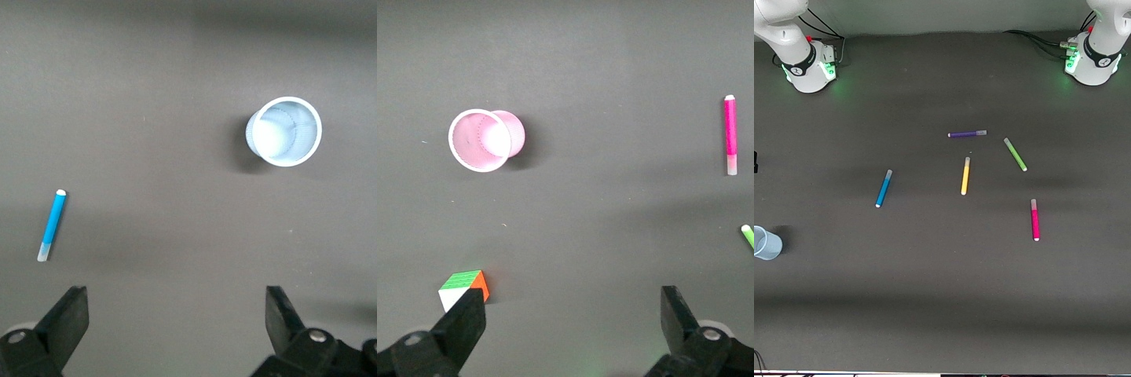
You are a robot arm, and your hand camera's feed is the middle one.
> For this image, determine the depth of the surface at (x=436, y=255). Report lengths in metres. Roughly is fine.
Approximately 0.62 m.
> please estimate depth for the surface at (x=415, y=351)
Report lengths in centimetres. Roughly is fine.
About 10 cm from the camera.
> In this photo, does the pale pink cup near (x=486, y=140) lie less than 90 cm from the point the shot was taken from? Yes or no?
yes
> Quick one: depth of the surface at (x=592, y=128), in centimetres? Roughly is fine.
It's 51 cm away.
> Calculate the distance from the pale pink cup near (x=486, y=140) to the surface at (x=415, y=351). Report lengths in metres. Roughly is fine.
Close to 0.44 m.
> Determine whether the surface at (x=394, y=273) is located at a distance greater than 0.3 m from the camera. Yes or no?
yes
